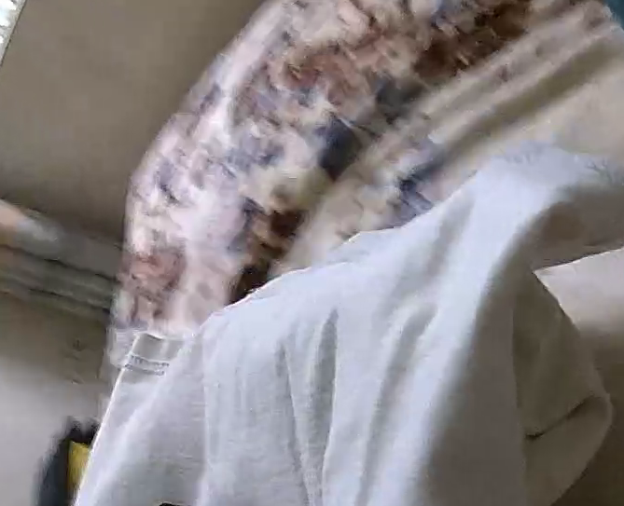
What distance is there between point (26, 402) and point (167, 34)? Measure in m. The estimated distance from point (167, 34) to point (26, 402) is 1.40 meters.
Point (49, 23) vs point (148, 101), which is nearer the lens? Between point (49, 23) and point (148, 101), the one more in the foreground is point (49, 23).
Quick one: how much further out is point (26, 402) than point (167, 34)? Measure in m. In this image, point (26, 402) is behind point (167, 34) by roughly 0.63 meters.
